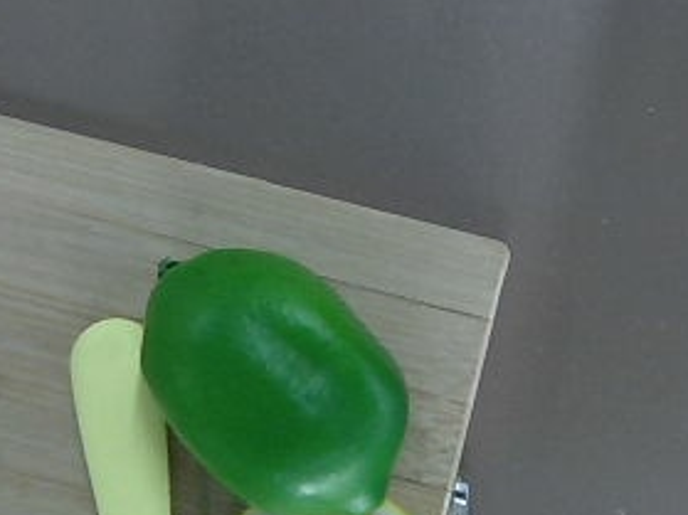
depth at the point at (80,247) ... 0.302 m
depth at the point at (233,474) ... 0.260 m
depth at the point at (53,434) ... 0.302 m
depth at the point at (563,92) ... 0.308 m
